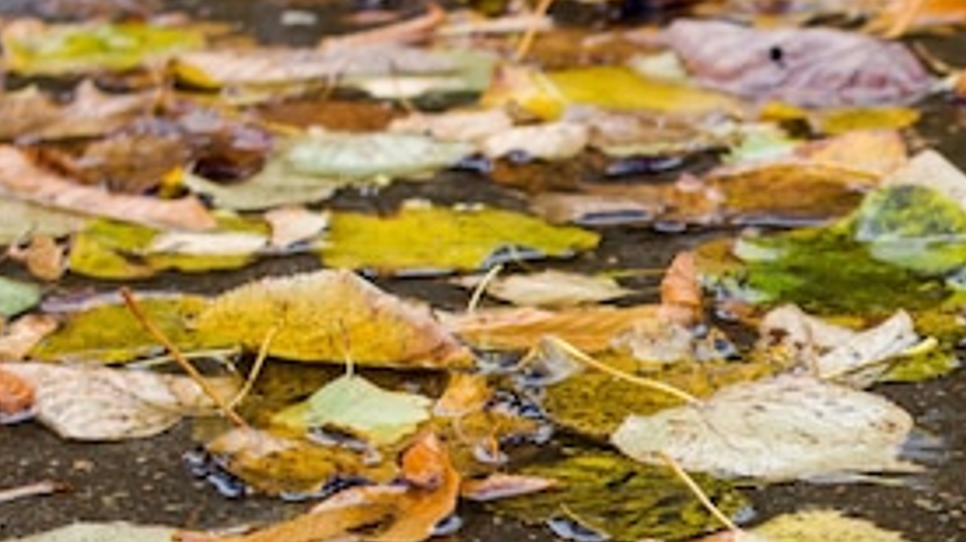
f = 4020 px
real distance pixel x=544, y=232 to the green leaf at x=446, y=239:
2cm
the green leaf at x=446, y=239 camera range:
79cm
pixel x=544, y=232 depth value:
79cm
